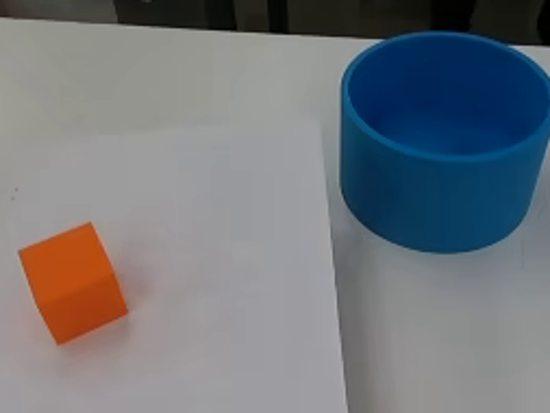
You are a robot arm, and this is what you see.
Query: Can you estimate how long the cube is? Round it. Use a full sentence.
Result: From one end to the other, the cube is roughly 2 in.
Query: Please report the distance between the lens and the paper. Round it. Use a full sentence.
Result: The camera depth at the paper is 16 in.
